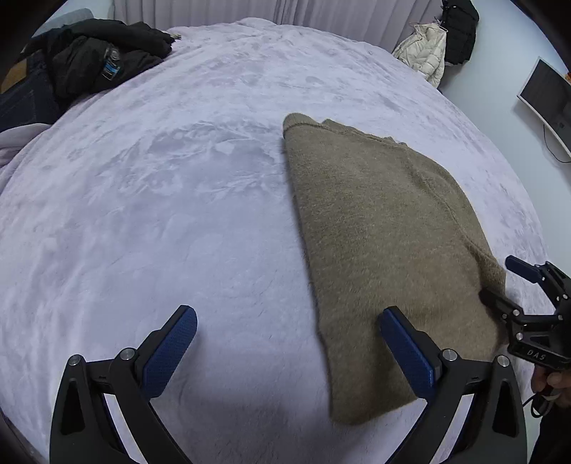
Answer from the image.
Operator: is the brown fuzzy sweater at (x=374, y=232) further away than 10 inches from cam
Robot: No
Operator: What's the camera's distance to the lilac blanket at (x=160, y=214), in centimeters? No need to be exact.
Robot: 17 centimeters
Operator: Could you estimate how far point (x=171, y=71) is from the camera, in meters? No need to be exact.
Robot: 0.31 meters
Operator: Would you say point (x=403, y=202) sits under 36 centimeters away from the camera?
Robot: Yes
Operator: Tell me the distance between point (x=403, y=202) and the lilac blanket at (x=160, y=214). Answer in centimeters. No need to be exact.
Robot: 21 centimeters
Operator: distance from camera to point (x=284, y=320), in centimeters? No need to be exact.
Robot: 14 centimeters
